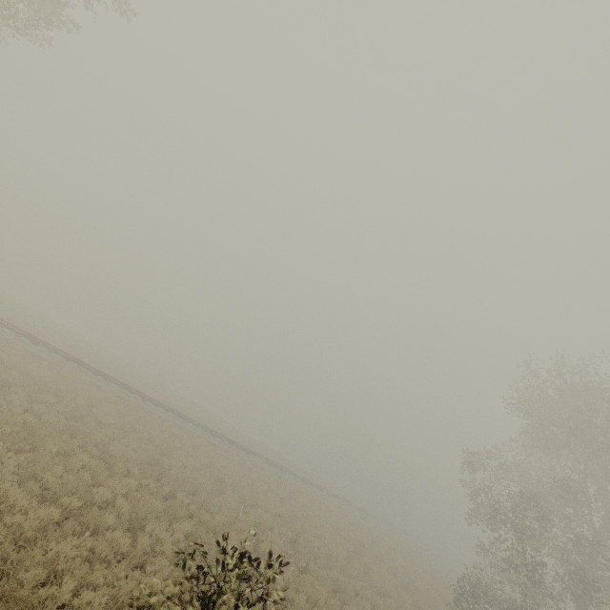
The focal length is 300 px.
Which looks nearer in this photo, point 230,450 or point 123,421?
point 123,421

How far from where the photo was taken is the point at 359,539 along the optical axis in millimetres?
24156

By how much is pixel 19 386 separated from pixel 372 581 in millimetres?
20010

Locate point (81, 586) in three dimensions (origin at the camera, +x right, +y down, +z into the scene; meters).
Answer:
(-4.58, 5.77, 6.25)

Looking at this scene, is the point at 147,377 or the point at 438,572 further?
the point at 147,377

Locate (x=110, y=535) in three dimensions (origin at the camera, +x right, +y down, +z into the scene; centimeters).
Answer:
(-489, 577, 764)

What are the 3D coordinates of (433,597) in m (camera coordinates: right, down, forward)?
(9.00, 20.52, 21.42)

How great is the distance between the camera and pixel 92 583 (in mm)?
6375

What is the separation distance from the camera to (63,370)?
2022 cm

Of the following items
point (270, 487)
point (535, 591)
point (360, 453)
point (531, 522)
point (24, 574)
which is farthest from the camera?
point (360, 453)

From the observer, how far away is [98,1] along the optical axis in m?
11.5

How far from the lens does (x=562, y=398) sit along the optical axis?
21094mm

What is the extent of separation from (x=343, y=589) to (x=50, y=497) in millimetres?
12160

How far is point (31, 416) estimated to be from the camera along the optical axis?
37.3 feet

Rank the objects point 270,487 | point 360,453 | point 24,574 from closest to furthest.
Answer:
point 24,574, point 270,487, point 360,453

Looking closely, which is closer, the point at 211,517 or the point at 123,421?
the point at 211,517

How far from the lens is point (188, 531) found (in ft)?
33.2
